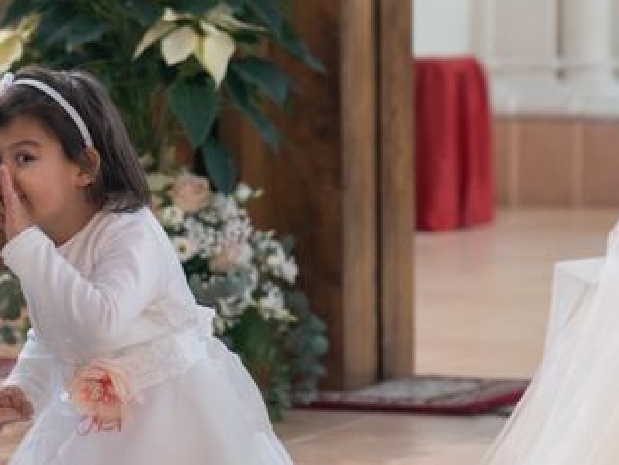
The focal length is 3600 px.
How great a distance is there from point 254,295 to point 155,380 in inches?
68.3

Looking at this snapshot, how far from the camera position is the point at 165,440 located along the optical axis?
520 cm

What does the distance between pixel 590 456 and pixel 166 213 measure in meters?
2.44

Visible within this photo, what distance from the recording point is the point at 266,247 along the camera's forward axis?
22.8ft

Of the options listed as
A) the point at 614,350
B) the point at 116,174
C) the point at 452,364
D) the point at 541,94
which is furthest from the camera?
the point at 541,94

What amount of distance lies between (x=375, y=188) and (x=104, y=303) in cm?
263

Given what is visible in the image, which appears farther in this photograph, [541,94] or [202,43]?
[541,94]

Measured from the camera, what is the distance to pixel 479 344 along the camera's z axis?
8.81 m

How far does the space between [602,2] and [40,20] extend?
779 centimetres

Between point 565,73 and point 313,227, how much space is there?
23.3ft

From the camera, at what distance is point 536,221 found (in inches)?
528

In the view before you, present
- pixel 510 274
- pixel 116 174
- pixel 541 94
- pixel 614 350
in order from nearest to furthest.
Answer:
pixel 614 350 → pixel 116 174 → pixel 510 274 → pixel 541 94

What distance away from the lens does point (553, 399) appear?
15.1ft

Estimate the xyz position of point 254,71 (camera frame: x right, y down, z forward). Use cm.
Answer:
(-10, -31, 687)

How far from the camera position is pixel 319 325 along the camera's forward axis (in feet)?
23.4

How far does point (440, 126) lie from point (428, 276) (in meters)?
2.04

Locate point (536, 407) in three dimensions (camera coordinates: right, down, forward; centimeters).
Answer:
(29, 23, 467)

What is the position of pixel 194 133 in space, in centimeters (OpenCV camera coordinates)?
(-21, -18, 661)

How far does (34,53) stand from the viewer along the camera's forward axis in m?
6.76

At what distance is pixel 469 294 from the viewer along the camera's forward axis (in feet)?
34.1

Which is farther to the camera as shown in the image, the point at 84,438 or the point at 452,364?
the point at 452,364

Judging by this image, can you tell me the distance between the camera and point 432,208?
42.7 feet

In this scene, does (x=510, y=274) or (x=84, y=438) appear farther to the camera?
(x=510, y=274)
